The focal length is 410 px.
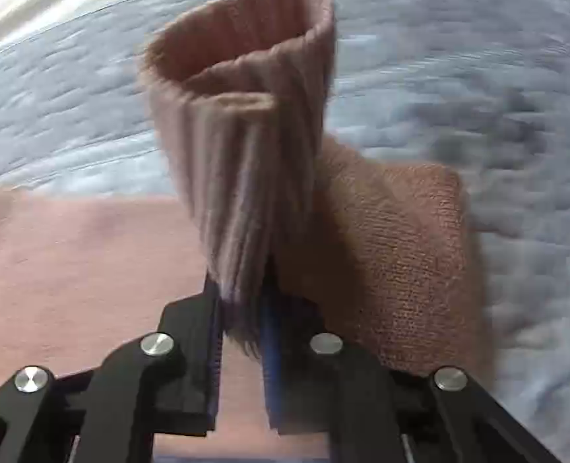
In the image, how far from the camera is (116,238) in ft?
0.66

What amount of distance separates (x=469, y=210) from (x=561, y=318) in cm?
8.0

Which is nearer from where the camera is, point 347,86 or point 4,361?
point 4,361

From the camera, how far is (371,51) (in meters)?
0.24

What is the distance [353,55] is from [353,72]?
0.01 m

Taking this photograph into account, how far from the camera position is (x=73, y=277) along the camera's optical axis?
19.1 cm

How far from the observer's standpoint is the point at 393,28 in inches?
9.68

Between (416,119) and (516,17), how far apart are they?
0.15 metres

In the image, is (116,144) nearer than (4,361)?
No

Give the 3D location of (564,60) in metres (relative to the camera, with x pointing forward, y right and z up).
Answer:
(0.229, 0.213, 0.114)

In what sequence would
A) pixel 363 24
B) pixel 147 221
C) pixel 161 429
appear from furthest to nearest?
pixel 363 24 → pixel 147 221 → pixel 161 429

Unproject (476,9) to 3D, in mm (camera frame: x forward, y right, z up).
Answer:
(250, 152, 160)

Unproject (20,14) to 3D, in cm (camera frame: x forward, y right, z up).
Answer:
(29.4, -26.0, 20.8)

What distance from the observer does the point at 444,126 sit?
0.21 metres

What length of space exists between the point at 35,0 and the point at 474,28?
15.67 inches

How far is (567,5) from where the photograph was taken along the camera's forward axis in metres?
0.25

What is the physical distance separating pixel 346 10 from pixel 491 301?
8.38 inches

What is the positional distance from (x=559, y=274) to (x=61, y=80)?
0.35 m

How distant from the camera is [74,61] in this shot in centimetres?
26.0

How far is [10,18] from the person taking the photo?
294 mm

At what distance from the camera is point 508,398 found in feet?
0.53

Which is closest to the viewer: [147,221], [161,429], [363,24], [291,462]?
[161,429]

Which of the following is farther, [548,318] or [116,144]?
[116,144]
